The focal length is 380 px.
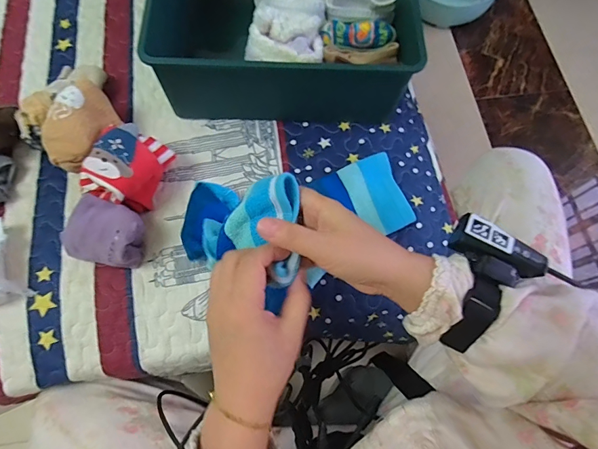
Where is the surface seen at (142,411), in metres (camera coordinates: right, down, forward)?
(-0.183, 0.217, 0.443)

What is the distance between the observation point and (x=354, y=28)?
1.483 ft

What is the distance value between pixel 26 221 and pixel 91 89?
6.82 inches

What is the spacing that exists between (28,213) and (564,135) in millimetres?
1214

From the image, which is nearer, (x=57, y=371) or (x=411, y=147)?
(x=57, y=371)

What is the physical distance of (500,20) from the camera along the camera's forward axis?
1.179m

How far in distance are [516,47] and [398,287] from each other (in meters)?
1.156

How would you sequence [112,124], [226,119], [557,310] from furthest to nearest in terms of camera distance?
[226,119], [112,124], [557,310]

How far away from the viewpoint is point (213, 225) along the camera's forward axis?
374 mm

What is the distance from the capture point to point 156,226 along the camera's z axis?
0.452 metres

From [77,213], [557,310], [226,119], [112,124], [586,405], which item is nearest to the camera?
[586,405]

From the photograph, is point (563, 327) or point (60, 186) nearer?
point (563, 327)

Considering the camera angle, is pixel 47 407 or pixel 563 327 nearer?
pixel 563 327

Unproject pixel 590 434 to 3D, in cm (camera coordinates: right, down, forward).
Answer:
(18.2, 13.1, 23.7)

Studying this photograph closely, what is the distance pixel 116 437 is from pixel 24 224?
265mm

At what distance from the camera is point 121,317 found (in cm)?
42.6

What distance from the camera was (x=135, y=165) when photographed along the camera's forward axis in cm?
40.8

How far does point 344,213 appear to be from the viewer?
31.6 centimetres

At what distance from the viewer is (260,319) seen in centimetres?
27.5

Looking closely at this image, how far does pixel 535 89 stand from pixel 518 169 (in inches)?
31.19

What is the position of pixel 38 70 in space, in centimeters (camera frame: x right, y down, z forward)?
(-35.4, -20.9, 51.8)

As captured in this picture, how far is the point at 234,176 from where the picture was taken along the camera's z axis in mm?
472

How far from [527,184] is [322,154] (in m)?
0.254
